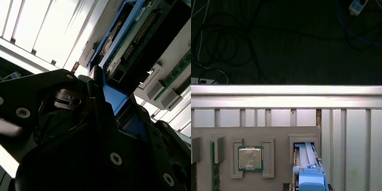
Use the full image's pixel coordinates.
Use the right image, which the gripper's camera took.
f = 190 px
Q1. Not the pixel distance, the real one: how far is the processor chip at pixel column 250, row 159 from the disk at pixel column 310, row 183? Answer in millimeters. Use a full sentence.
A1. The processor chip at pixel column 250, row 159 and the disk at pixel column 310, row 183 are 166 millimeters apart.

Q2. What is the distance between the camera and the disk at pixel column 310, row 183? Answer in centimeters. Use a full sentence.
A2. From where the picture was taken, the disk at pixel column 310, row 183 is about 12.9 centimeters away.

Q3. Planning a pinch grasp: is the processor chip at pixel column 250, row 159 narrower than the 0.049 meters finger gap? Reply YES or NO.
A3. YES.

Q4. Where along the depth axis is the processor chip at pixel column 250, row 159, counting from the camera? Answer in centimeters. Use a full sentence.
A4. The processor chip at pixel column 250, row 159 sits 27.4 centimeters from the camera.

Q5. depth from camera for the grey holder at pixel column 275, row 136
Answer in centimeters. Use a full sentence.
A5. The distance from the camera to the grey holder at pixel column 275, row 136 is 28.6 centimeters.

